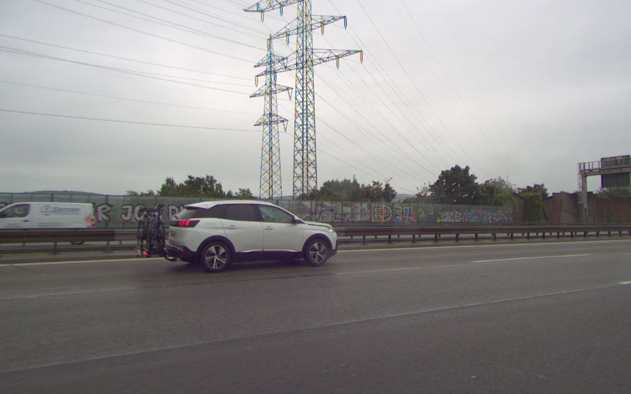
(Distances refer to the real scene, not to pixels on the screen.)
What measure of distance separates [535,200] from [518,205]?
7.17 feet

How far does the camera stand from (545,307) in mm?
6570

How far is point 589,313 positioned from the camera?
6.24 metres

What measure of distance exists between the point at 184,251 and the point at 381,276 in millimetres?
4258

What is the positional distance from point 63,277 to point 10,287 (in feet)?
3.22

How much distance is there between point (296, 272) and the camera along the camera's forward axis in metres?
9.28

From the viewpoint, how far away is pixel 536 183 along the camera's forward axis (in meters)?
70.2

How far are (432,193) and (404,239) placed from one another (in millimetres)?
45852

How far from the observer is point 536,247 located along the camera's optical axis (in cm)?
1689

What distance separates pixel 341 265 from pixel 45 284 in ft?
21.1

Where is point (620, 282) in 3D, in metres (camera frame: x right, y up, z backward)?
(6.55, -1.77, -9.29)

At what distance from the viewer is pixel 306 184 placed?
65.0 metres

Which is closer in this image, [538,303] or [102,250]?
[538,303]

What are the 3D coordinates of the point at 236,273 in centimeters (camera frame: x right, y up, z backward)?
(-175, -163, -918)

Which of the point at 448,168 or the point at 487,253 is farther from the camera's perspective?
the point at 448,168

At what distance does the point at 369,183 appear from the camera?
2123 inches

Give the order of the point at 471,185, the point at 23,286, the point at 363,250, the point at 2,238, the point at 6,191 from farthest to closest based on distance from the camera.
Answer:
the point at 471,185 > the point at 6,191 > the point at 363,250 > the point at 2,238 > the point at 23,286

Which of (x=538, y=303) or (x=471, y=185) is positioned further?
(x=471, y=185)

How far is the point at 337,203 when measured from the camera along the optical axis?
40.3 metres

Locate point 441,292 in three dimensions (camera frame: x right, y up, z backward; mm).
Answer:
(2256, -1647, -7594)

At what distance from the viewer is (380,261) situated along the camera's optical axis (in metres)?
11.5

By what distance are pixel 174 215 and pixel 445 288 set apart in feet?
18.5

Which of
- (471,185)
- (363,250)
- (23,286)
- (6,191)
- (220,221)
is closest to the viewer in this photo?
(23,286)
